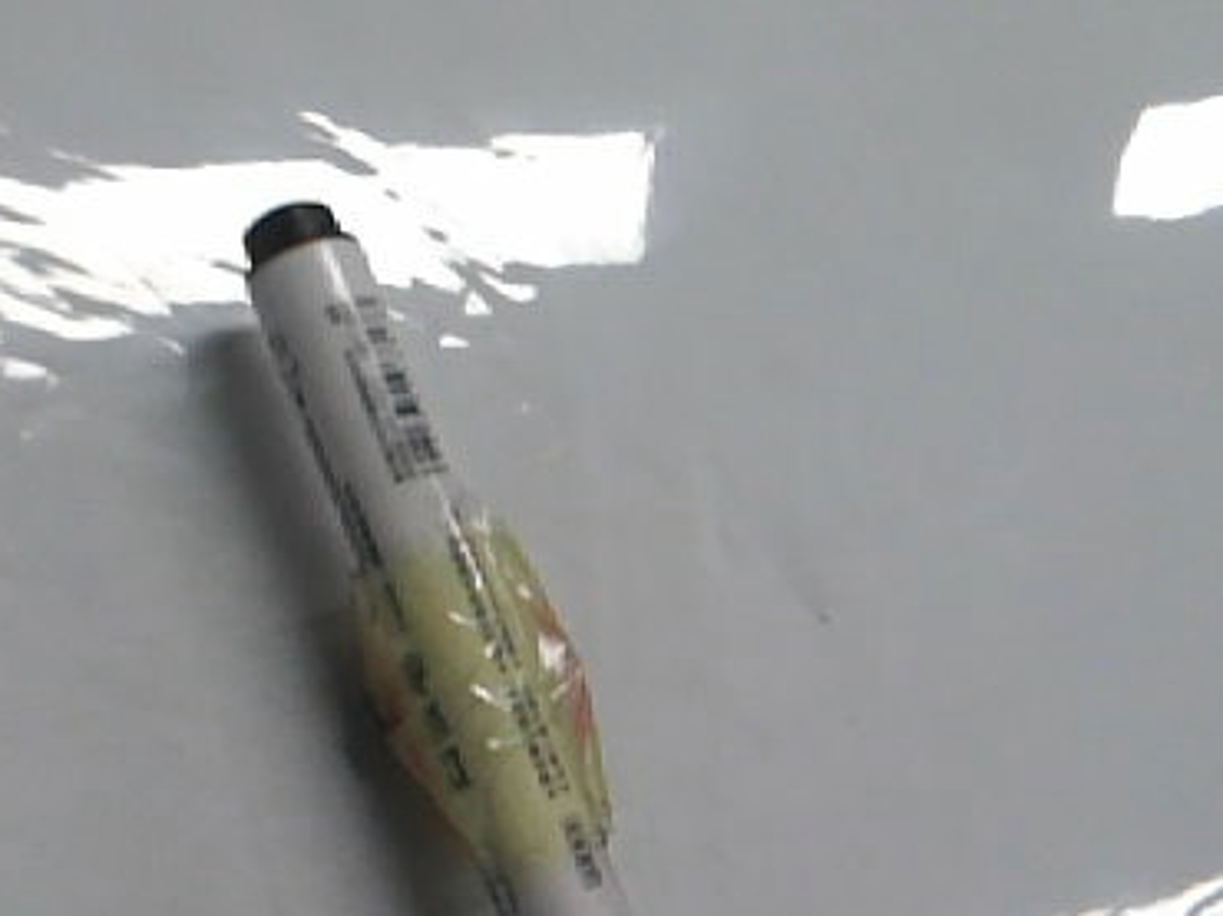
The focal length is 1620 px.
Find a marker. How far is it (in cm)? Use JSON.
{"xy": [464, 666], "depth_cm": 20.3}
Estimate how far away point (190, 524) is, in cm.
21.8
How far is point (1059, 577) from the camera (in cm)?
27.5
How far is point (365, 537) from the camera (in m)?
0.207
